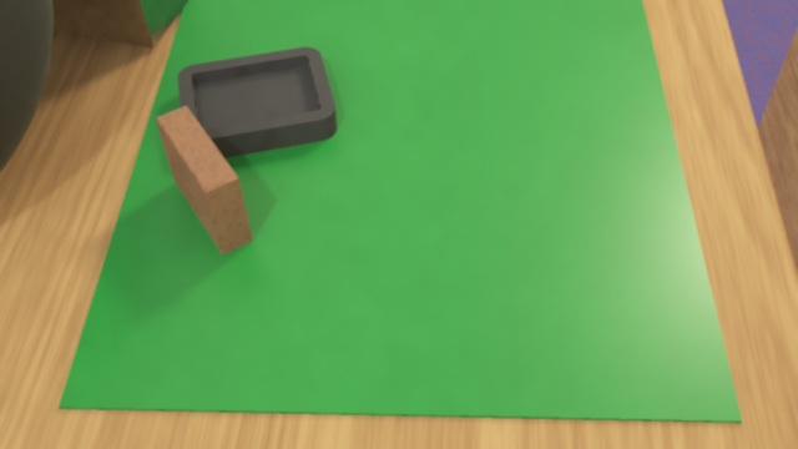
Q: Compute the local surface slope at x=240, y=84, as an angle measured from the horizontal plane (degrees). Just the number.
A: 1
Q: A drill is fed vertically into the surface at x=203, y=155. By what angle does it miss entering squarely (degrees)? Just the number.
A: 0
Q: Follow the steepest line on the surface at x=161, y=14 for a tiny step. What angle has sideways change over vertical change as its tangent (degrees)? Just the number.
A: 0
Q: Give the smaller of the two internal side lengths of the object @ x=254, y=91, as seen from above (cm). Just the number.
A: 5
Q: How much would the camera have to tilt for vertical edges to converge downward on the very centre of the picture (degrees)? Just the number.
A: 40
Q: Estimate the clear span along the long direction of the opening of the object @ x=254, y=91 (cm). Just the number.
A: 7
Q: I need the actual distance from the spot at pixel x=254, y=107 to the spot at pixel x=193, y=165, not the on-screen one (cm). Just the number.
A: 9
